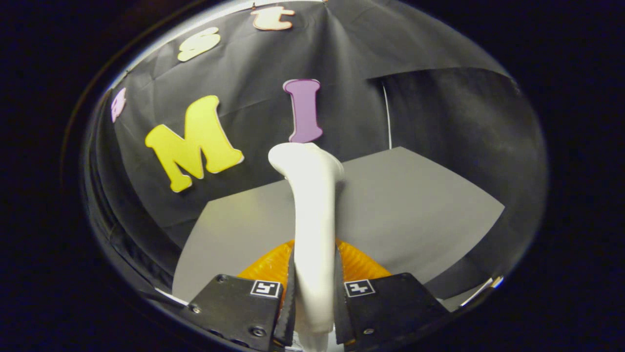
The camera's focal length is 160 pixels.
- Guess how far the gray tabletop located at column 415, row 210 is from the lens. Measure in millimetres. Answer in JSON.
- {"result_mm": 175}
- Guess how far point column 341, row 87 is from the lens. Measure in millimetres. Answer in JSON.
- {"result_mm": 478}
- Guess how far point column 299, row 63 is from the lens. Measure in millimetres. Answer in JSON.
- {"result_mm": 406}
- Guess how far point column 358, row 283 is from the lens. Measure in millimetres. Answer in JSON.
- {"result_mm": 64}
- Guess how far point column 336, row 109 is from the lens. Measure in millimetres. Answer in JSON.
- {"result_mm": 526}
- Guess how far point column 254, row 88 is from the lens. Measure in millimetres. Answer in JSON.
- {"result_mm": 415}
